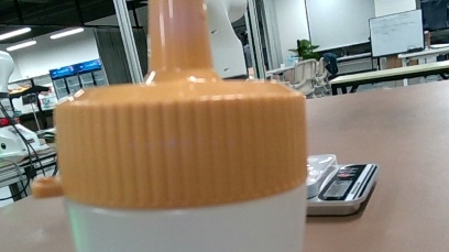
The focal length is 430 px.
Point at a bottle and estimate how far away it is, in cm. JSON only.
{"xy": [183, 165], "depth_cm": 7.1}
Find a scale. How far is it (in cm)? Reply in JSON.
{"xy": [339, 189], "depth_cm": 47.5}
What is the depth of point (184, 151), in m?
0.070
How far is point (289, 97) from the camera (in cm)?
7.9
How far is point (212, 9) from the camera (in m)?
1.034
